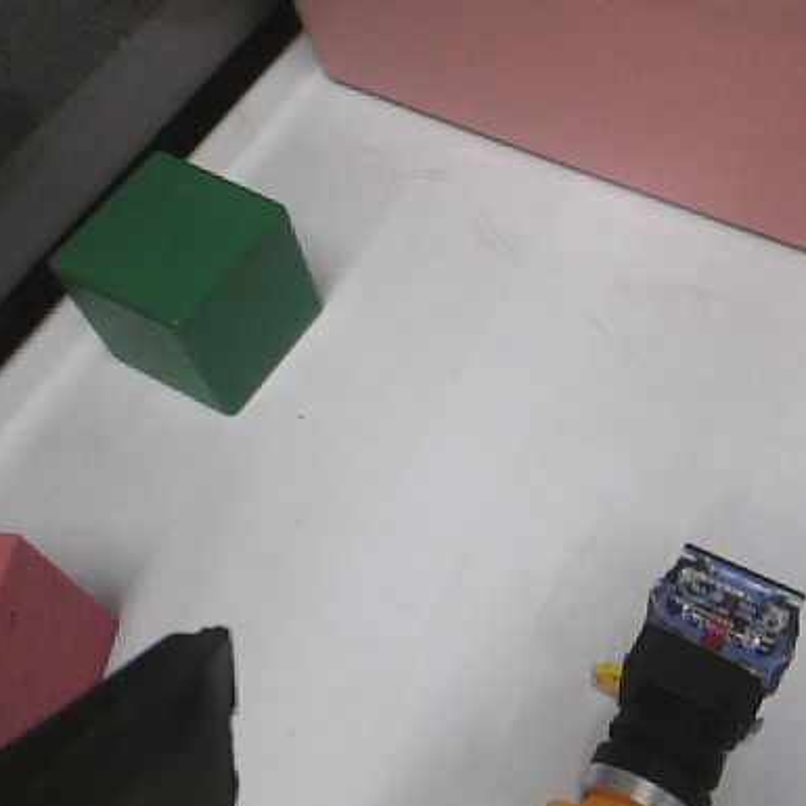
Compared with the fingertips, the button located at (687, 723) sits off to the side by 37mm to the right.
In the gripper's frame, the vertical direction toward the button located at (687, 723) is down.
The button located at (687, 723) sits 234mm from the camera.
